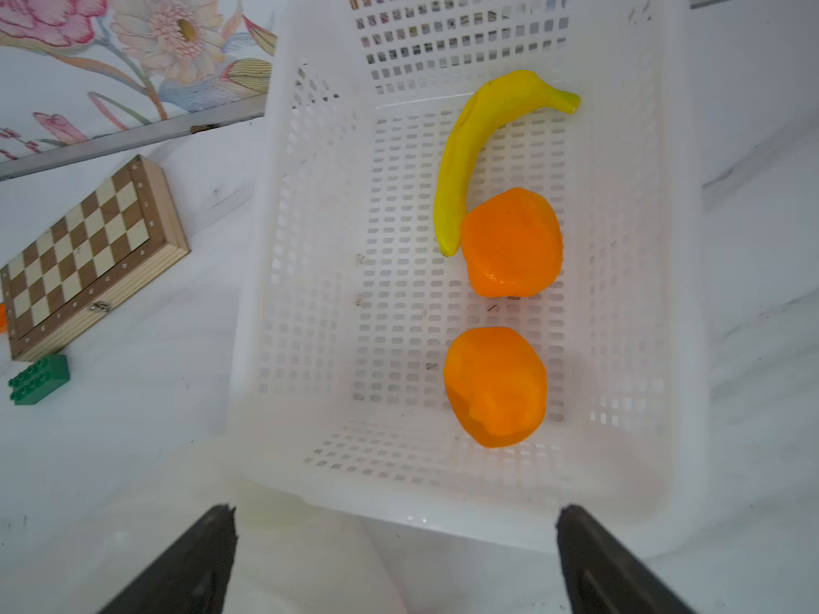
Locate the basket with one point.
[311, 288]

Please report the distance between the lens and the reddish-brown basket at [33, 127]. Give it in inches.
I don't see the reddish-brown basket anywhere in the frame.

